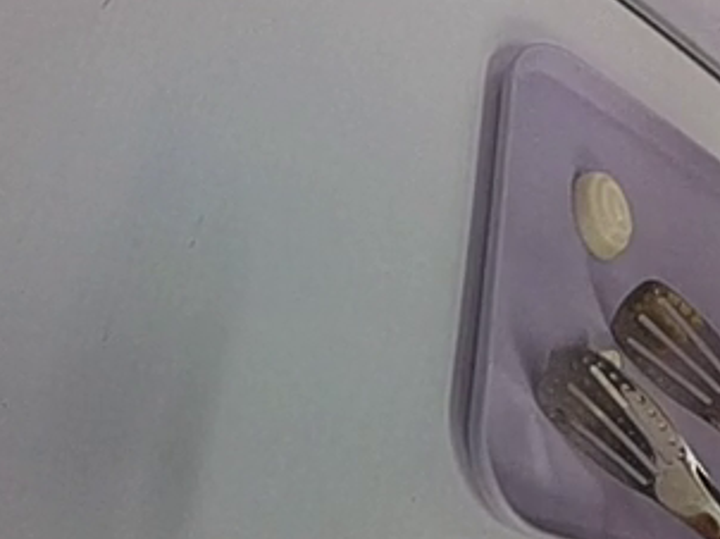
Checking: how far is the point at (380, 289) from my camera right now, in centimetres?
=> 27.8
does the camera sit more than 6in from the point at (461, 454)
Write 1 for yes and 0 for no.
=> 1
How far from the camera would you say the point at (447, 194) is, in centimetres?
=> 31.0
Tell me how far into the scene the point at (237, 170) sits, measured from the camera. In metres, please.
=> 0.265
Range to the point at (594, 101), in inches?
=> 15.0
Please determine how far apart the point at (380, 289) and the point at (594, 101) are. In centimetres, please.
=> 17.3
